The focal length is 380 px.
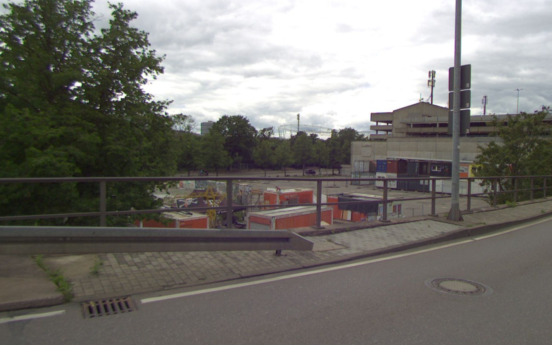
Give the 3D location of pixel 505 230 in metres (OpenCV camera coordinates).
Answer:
(5.84, 1.41, 9.39)

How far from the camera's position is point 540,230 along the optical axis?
9.12 metres

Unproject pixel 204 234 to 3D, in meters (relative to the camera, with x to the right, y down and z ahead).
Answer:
(-4.76, 3.99, 26.46)

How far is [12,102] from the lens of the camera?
1526cm

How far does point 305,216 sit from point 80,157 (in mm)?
14210

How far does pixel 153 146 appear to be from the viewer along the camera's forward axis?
18.7 m

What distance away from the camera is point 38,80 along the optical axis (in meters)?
15.8

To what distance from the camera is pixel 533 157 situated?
24760 millimetres

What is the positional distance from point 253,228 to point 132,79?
11587 millimetres

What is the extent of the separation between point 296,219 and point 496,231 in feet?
52.0

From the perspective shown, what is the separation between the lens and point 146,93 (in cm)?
1754

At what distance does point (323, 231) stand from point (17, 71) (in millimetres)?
17598

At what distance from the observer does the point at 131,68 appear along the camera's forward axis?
16170 mm

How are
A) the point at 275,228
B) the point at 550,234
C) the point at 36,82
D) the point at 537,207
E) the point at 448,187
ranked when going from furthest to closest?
the point at 448,187 > the point at 275,228 > the point at 36,82 > the point at 537,207 > the point at 550,234

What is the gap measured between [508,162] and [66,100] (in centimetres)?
2505

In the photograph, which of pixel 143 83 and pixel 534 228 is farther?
pixel 143 83

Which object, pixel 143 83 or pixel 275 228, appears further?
pixel 275 228

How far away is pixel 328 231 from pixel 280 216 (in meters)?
3.66

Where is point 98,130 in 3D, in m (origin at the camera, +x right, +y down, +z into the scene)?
(-8.16, -1.89, 18.47)

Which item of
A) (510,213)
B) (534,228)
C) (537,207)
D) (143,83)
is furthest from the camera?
(143,83)

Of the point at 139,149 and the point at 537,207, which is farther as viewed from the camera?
the point at 139,149

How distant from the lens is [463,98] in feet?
30.5

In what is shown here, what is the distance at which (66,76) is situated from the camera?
14.5 meters
